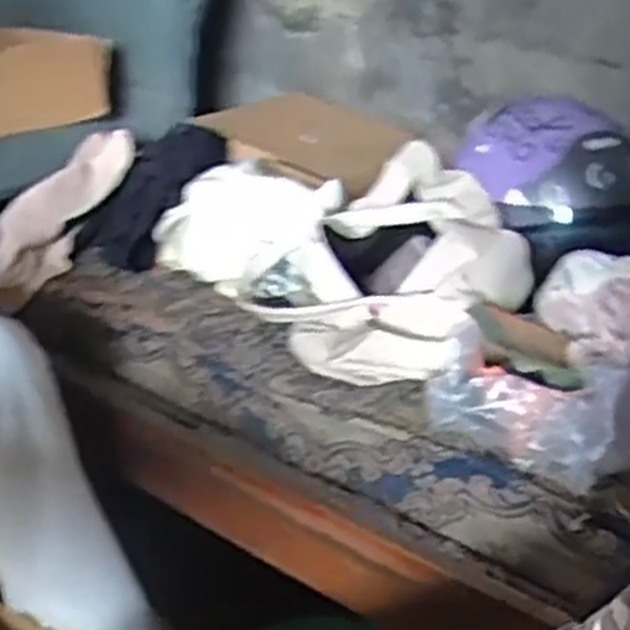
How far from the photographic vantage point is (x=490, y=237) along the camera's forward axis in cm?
89.5

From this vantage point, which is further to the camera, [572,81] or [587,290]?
[572,81]

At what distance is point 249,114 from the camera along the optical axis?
1222 mm

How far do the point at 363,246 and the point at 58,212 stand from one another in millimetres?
352

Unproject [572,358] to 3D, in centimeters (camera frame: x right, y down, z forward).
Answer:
(22.6, 3.8, 77.9)

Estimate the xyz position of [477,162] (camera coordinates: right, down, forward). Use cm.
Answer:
(17.8, -16.7, 99.0)

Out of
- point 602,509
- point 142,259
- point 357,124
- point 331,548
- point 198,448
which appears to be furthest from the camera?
point 357,124

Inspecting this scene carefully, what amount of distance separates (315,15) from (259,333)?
61.1 cm

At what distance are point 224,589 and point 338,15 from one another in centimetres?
82.2

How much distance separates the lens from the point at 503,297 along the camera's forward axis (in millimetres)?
882

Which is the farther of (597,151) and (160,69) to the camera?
(160,69)

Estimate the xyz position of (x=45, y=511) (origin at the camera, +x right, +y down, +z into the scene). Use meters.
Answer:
(-0.235, 0.172, 0.778)

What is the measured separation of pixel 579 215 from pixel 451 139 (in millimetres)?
274

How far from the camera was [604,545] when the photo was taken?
0.66 meters

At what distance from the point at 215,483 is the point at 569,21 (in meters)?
0.70

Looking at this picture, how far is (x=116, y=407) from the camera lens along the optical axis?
0.89m

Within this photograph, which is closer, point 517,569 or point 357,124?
point 517,569

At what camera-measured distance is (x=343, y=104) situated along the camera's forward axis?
1.30 meters

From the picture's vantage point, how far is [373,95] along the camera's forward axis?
4.153 ft

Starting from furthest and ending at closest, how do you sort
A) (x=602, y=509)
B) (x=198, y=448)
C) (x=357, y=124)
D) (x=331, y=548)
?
(x=357, y=124), (x=198, y=448), (x=331, y=548), (x=602, y=509)

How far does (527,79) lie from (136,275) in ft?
1.75

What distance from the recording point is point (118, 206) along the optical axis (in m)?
1.06

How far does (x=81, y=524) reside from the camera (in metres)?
0.79
